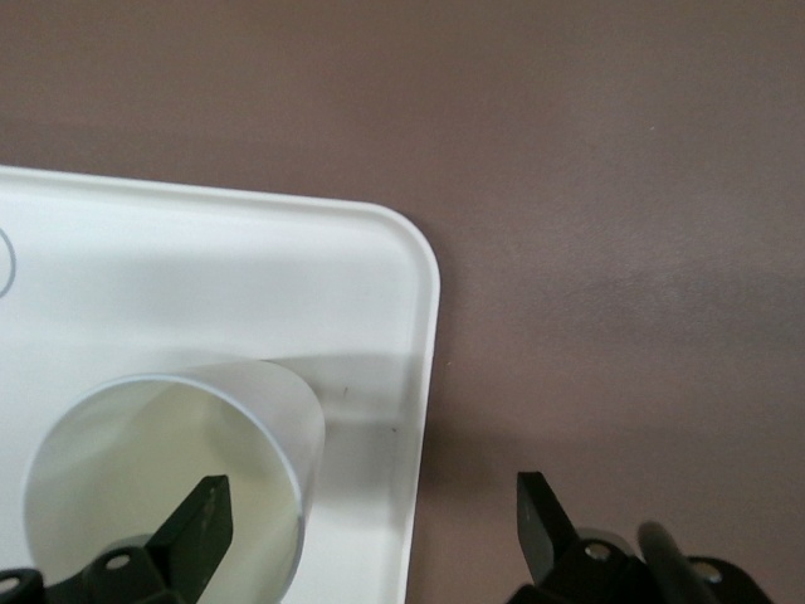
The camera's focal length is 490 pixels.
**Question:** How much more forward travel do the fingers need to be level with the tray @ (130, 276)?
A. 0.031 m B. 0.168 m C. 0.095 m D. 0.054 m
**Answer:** D. 0.054 m

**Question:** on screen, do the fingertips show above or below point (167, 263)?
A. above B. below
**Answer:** B. below

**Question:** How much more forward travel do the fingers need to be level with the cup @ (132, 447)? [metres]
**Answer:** 0.008 m

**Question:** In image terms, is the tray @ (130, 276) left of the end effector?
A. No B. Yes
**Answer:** B. Yes

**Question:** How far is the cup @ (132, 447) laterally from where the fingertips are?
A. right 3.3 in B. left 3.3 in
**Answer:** B. left 3.3 in

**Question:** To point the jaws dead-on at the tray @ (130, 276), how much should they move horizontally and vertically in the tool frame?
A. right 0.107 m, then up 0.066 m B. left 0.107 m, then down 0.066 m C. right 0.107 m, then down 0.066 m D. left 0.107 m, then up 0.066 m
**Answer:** D. left 0.107 m, then up 0.066 m

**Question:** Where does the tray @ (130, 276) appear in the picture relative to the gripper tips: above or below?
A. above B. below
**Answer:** A. above

